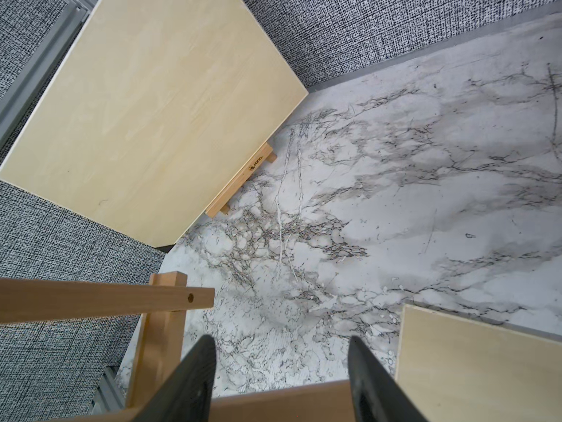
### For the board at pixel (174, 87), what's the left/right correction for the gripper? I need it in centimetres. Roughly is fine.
left 18 cm

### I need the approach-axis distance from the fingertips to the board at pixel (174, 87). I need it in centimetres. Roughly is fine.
~38 cm

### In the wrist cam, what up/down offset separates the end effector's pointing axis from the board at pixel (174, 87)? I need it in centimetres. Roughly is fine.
up 8 cm

